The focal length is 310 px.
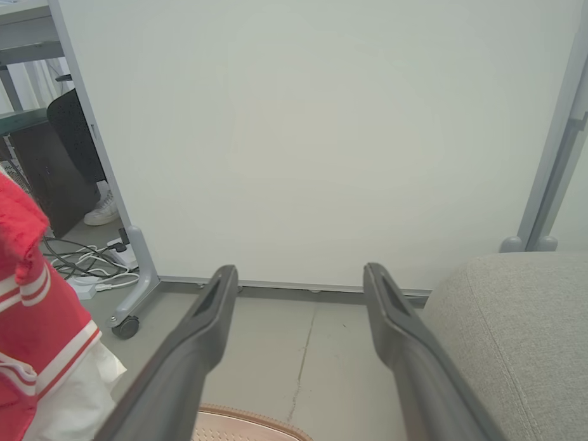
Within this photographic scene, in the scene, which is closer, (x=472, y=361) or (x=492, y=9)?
(x=472, y=361)

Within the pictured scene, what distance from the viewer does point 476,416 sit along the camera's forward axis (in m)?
0.058

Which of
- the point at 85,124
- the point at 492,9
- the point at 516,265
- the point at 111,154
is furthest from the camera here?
the point at 85,124

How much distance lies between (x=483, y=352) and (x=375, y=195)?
421mm

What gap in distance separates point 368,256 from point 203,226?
1.383 feet

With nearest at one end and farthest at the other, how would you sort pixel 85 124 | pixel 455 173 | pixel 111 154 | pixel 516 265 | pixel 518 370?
pixel 518 370
pixel 516 265
pixel 455 173
pixel 111 154
pixel 85 124

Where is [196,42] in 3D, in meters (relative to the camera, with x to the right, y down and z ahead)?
(-0.190, -0.345, 0.607)

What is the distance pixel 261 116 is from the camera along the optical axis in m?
0.654

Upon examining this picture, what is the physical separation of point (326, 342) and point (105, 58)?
0.789 meters

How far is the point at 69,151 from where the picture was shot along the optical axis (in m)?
1.344

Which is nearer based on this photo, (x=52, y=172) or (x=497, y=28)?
(x=497, y=28)

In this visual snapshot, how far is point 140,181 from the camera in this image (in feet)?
2.549

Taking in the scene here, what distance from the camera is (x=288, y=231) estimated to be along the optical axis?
30.57 inches

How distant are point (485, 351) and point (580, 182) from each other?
51.7 centimetres

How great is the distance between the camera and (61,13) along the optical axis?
0.616 m

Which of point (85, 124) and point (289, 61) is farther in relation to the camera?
point (85, 124)

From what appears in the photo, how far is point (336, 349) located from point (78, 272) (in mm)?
924

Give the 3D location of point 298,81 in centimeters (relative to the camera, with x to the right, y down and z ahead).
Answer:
(0.8, -27.0, 61.2)

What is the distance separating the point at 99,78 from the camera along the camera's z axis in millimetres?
670

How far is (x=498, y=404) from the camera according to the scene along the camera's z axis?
0.891 ft

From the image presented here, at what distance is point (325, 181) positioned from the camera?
699 millimetres

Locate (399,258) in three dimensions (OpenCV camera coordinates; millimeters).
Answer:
(256, 94, 760)

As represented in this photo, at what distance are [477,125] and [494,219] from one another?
0.698ft
